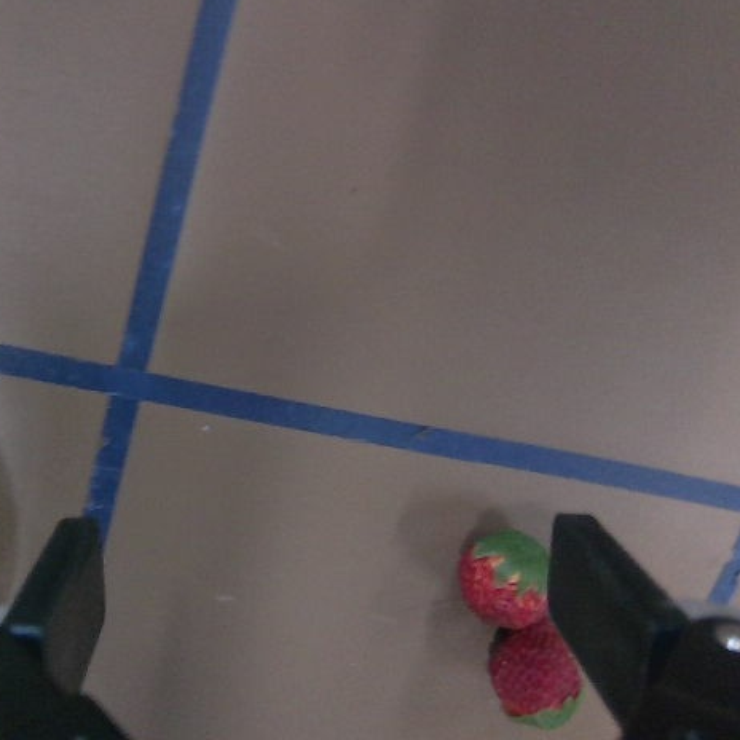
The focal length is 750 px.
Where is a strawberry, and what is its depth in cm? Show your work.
Pixel: (503, 571)
Endpoints: (503, 531), (503, 627)
Span in pixels = 627 - 531 = 96 px
True span ≈ 3.2 cm
Distance = focal length * true span / span in pixels = 750 * 3.2 / 96 = 25.0 cm
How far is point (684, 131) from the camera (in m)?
0.230
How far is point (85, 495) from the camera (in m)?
0.248
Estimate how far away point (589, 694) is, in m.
0.299
